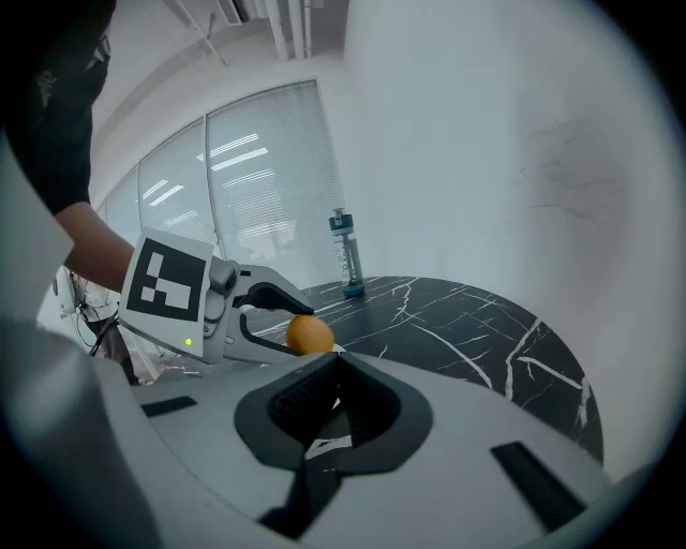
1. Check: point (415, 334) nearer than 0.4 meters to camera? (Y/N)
Y
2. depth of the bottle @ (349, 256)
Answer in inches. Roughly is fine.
That's 18 inches.
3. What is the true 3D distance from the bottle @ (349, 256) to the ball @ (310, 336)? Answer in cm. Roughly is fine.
Looks like 30 centimeters.
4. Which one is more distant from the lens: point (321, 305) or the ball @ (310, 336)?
That's point (321, 305).
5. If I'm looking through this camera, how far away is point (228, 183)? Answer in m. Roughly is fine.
It's 1.09 meters away.
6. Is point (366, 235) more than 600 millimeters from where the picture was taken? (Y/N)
Y
